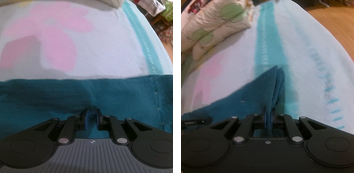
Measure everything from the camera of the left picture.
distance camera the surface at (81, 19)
0.236 metres
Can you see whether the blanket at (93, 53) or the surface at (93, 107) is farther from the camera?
the blanket at (93, 53)
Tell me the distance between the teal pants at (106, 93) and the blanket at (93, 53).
0.094 metres
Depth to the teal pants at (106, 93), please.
0.161 metres
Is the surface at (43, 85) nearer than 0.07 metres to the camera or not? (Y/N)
N
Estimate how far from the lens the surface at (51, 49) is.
0.175 metres
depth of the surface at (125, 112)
0.158 metres
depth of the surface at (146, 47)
0.295 metres
